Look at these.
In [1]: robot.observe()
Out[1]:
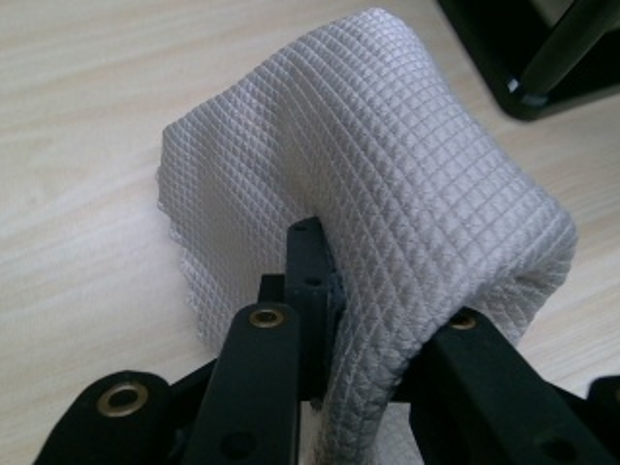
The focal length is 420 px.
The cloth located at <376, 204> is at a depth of 8.4 centimetres.
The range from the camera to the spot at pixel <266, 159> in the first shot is 12.3 centimetres.
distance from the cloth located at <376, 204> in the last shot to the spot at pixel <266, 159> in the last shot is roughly 5.0 centimetres
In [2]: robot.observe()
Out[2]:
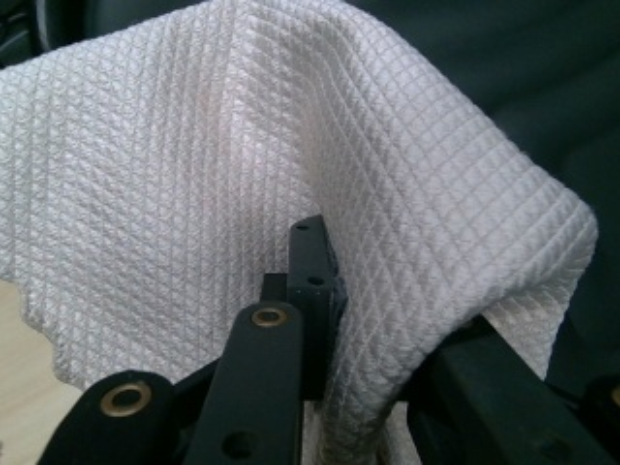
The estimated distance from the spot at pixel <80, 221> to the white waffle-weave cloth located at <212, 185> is 3.9 centimetres.
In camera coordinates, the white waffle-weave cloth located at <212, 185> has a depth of 13.1 centimetres.
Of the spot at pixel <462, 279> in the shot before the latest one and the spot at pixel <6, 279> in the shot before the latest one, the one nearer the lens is the spot at pixel <462, 279> in the shot before the latest one.
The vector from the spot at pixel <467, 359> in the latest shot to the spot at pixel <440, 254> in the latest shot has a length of 1.8 centimetres.
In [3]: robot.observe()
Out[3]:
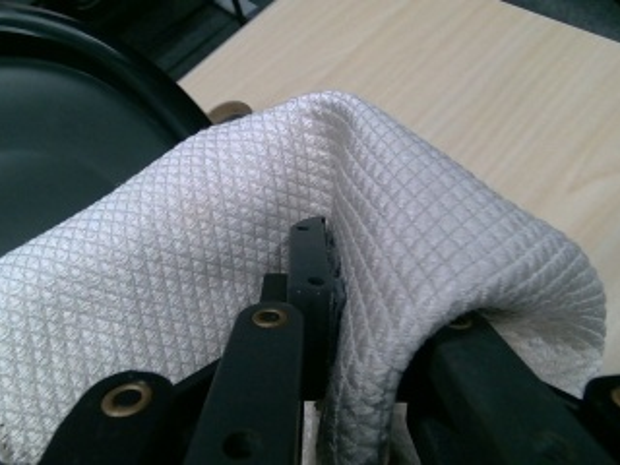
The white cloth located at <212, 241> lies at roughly 12.3 centimetres from the camera.
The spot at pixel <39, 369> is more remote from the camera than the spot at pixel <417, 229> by 2.7 centimetres.
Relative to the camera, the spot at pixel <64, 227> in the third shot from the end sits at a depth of 17.5 centimetres.
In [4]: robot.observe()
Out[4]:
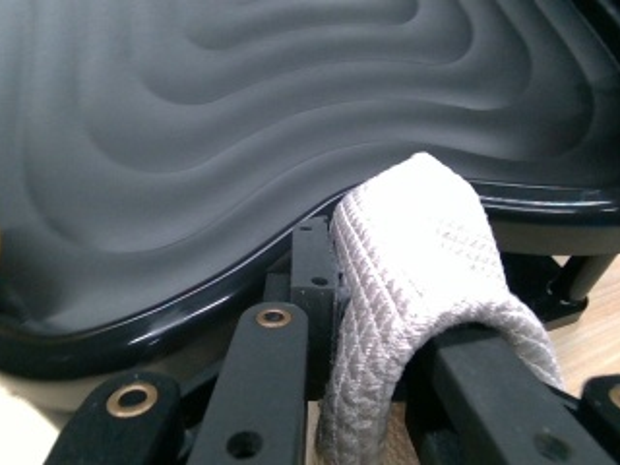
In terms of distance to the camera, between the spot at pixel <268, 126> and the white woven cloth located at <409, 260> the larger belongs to the spot at pixel <268, 126>.
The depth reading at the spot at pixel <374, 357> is 7.1 centimetres.
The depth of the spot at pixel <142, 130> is 14.5 centimetres.
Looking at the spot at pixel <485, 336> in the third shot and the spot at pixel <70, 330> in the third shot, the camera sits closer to the spot at pixel <485, 336> in the third shot.
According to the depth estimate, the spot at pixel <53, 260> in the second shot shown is 11.7 centimetres from the camera.
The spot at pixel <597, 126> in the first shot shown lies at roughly 20.4 centimetres from the camera.
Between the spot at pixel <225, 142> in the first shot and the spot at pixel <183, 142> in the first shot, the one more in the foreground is the spot at pixel <225, 142> in the first shot.
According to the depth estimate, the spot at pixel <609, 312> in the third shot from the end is 26.2 centimetres from the camera.
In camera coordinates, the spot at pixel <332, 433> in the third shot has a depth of 7.6 centimetres.
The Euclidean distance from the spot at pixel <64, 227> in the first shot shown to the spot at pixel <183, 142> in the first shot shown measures 6.7 centimetres.
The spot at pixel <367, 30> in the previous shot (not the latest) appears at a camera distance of 40.2 centimetres.
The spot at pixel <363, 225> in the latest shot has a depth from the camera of 9.2 centimetres.
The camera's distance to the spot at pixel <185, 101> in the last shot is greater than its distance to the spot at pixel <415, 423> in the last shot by 7.7 centimetres.
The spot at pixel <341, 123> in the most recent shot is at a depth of 15.5 centimetres.
